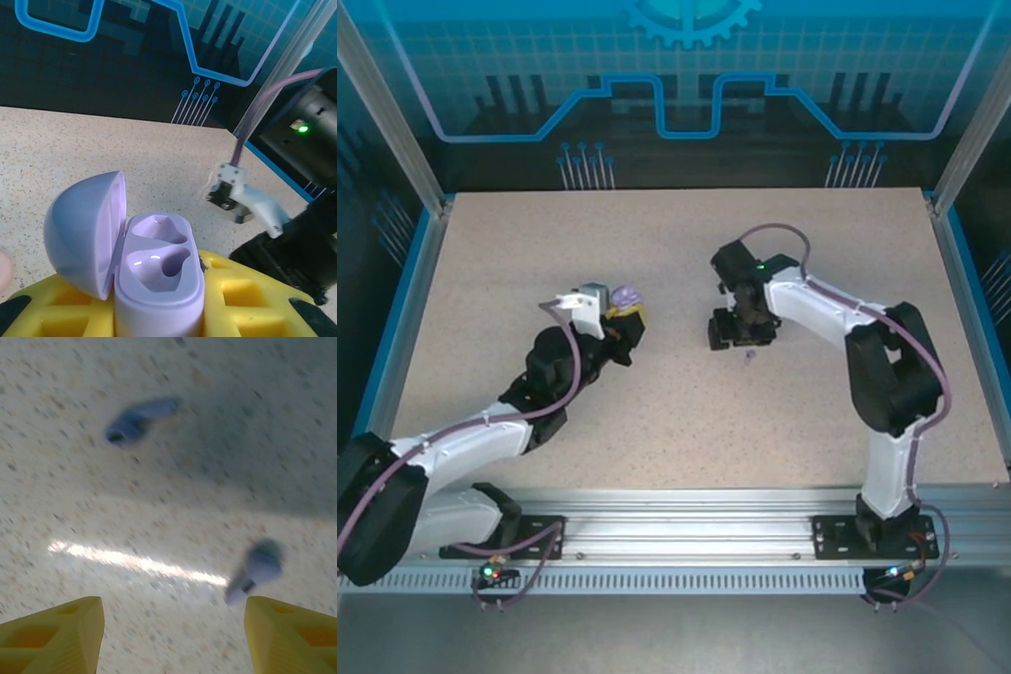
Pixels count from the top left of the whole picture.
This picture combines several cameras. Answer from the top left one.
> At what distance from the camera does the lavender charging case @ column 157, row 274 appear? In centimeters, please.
6.8
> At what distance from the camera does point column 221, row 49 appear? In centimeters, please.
65.2
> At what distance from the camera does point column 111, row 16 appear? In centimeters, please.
47.9
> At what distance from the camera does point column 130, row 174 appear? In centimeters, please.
47.2
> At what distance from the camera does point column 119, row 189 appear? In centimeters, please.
8.1
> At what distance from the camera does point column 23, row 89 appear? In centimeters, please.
47.9
